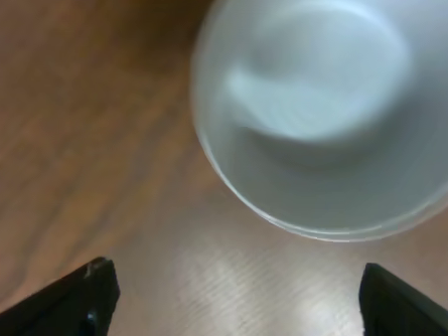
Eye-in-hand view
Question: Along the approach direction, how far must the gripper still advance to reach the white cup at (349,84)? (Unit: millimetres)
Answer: 102 mm.

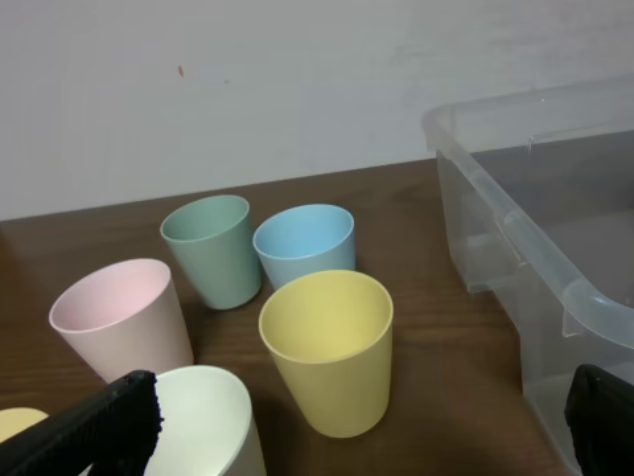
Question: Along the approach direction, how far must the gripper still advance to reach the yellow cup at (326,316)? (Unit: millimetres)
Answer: 162 mm.

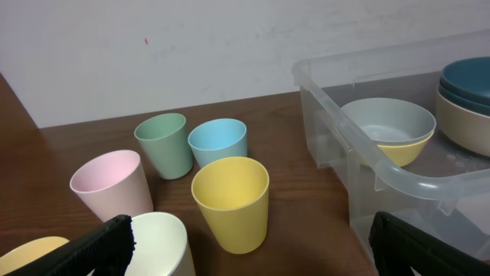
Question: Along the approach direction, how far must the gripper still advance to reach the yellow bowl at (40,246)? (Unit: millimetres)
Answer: 78 mm.

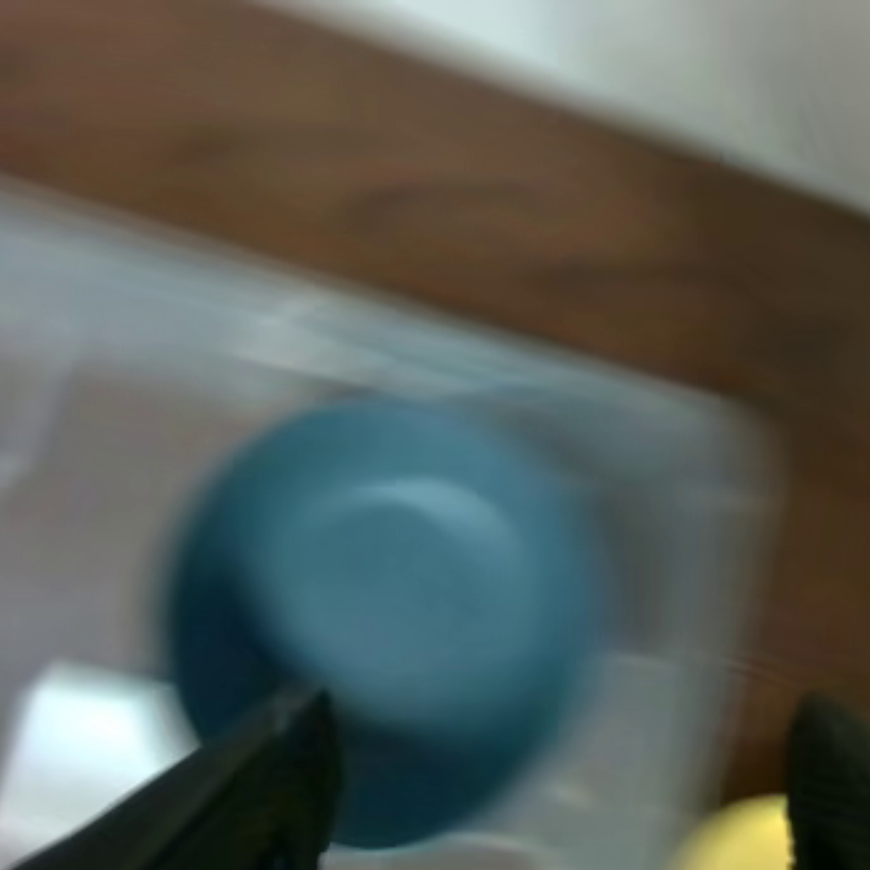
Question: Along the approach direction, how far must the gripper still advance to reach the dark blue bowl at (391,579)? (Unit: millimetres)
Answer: 241 mm.

